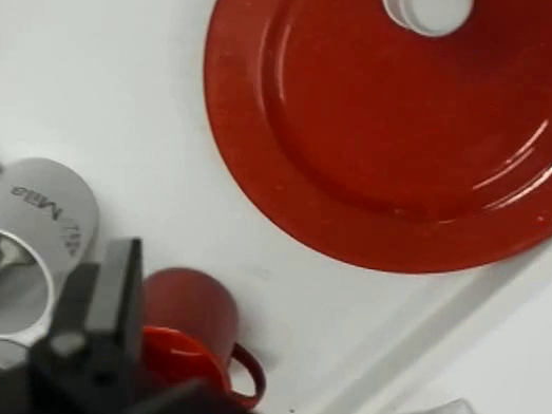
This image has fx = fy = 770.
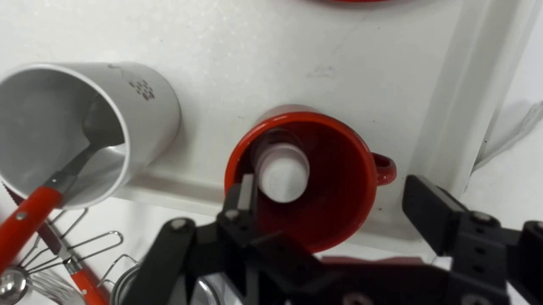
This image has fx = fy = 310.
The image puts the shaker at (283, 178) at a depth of 171 millimeters.
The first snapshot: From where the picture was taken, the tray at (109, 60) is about 488 millimeters away.
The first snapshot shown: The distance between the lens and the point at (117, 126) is 506 millimeters.
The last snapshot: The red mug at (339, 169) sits 228 millimeters from the camera.
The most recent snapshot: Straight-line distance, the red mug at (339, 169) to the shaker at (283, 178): 72 millimeters.
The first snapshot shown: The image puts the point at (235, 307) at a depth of 559 millimeters.
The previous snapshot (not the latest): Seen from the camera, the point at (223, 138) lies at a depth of 485 millimeters.
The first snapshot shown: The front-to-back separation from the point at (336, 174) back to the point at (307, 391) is 84 millimeters.
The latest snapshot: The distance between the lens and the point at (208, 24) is 238 millimeters.
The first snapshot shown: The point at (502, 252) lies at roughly 504 millimeters from the camera.
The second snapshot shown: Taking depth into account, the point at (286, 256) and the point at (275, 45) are 189 millimeters apart.
